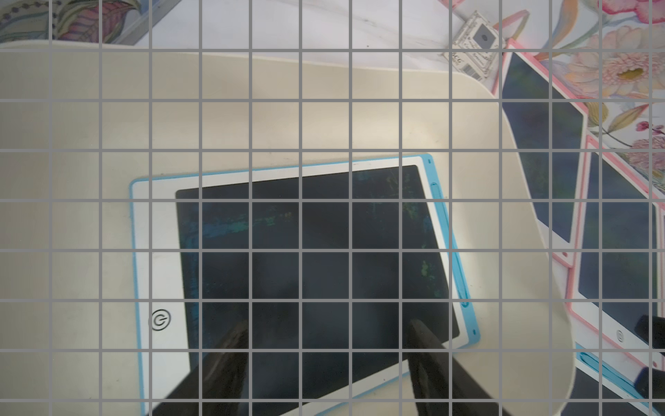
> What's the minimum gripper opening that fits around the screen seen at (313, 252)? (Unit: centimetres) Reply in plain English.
Just about 22.6cm.
